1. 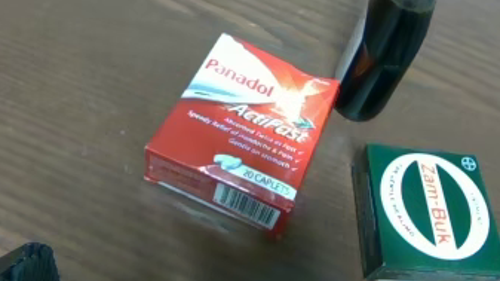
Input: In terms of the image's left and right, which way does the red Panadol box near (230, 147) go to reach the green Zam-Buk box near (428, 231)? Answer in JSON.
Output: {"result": "right"}
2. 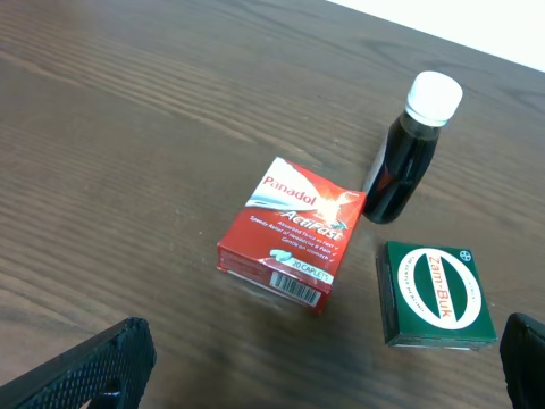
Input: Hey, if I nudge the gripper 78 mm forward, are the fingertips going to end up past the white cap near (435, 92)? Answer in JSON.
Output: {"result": false}
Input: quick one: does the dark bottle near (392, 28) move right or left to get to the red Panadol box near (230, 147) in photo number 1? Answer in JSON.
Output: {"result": "left"}
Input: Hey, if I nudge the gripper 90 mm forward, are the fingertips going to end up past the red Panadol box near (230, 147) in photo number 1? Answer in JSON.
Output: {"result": false}
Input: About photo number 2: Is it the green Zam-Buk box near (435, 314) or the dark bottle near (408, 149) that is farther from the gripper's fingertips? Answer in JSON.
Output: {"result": "dark bottle"}
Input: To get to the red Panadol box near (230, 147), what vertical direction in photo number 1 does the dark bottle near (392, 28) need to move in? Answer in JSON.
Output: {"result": "down"}
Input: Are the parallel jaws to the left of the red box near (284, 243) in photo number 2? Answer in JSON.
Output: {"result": false}
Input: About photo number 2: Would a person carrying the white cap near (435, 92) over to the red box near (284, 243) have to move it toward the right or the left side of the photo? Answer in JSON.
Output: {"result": "left"}
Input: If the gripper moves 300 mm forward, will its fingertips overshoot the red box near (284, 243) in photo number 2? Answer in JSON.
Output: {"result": true}
